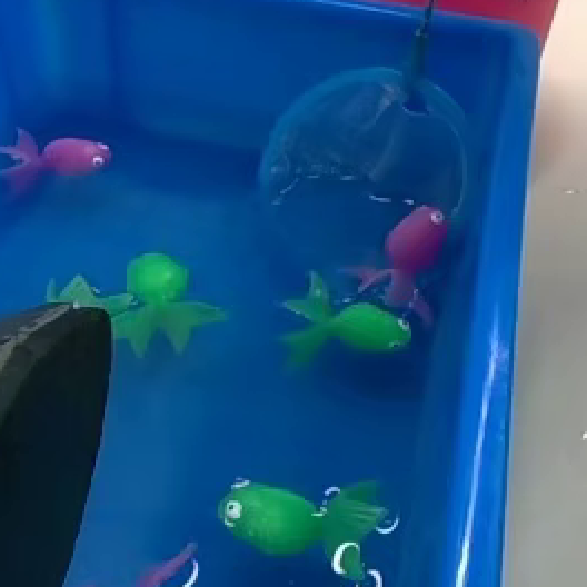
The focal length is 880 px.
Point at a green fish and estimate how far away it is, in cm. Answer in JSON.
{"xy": [270, 519], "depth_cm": 20.4}
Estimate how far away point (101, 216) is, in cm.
30.8
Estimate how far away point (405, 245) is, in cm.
28.0
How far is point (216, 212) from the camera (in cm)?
31.2
